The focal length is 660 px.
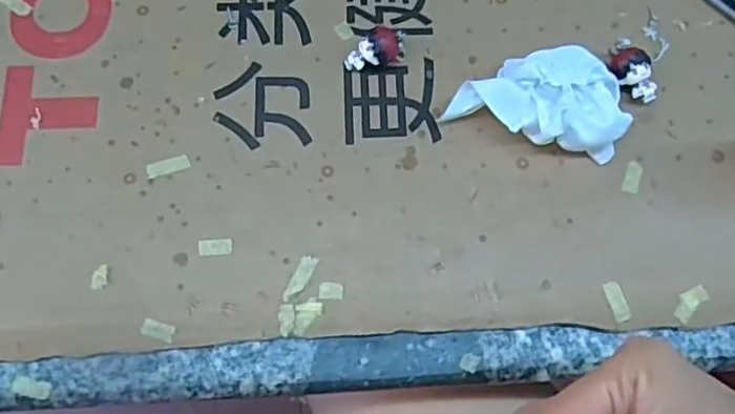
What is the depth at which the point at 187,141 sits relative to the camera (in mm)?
338

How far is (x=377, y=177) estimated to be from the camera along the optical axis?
13.06 inches

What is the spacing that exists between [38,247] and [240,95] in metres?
0.125

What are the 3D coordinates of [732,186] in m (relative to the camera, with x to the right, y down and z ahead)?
(0.184, -0.010, 0.332)

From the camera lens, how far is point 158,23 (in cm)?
36.1

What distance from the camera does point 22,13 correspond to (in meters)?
0.363

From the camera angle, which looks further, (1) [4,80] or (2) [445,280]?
(1) [4,80]

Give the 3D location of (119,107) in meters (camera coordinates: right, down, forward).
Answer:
(-0.129, -0.052, 0.343)

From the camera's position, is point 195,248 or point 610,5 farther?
point 610,5

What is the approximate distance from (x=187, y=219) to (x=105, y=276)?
0.047 metres

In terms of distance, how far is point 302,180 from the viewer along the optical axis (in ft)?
1.085

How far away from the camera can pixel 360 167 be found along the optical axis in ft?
1.094

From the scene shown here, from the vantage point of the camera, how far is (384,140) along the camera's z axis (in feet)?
1.112

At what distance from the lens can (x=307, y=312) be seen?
310 mm

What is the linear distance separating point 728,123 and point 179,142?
0.285m

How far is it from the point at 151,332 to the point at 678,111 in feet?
0.945

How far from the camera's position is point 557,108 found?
1.027ft

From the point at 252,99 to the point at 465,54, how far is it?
0.117 m

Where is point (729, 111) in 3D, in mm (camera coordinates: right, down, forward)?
(190, -50, 346)

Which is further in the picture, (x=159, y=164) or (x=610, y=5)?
(x=610, y=5)

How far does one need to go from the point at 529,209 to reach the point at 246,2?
0.629ft
